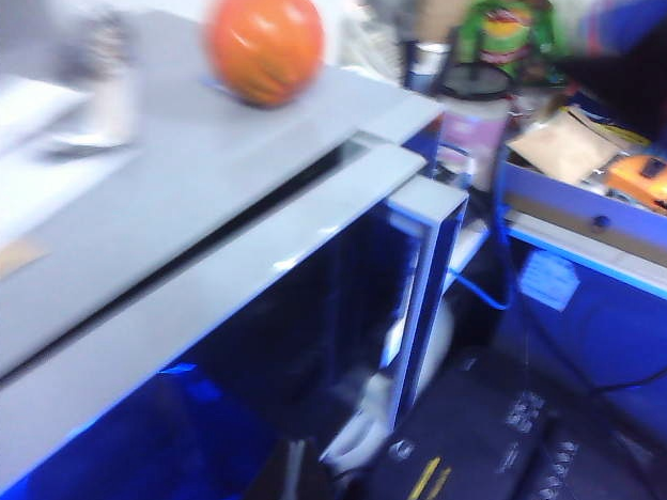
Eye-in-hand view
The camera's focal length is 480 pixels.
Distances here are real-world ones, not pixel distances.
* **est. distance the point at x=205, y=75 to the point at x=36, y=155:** 14.2 cm
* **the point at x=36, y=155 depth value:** 26.5 cm
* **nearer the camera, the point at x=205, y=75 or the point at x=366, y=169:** the point at x=366, y=169
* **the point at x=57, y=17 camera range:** 52.4 cm
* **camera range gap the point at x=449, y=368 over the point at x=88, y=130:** 49.2 cm
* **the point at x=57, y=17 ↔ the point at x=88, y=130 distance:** 34.0 cm
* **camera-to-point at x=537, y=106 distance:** 80.7 cm
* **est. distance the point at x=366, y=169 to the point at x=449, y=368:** 56.8 cm
